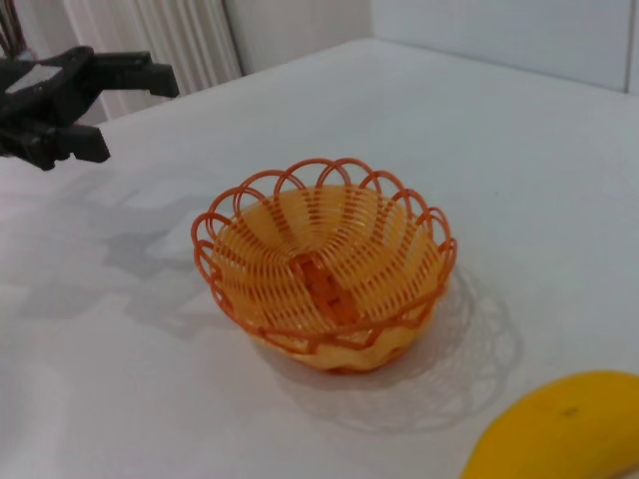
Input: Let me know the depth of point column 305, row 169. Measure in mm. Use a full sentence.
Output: The scene depth at point column 305, row 169 is 541 millimetres.
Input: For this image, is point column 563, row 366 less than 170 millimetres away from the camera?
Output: nope
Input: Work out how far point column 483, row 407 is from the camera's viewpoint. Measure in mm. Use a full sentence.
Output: In camera coordinates, point column 483, row 407 has a depth of 311 millimetres.
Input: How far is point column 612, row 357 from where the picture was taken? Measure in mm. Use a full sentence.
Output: The scene depth at point column 612, row 357 is 323 millimetres.
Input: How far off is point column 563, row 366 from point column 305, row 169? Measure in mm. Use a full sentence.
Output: Point column 563, row 366 lies at a distance from point column 305, row 169 of about 292 millimetres.
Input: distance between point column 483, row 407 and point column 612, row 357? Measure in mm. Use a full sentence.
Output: The straight-line distance between point column 483, row 407 and point column 612, row 357 is 75 millimetres.
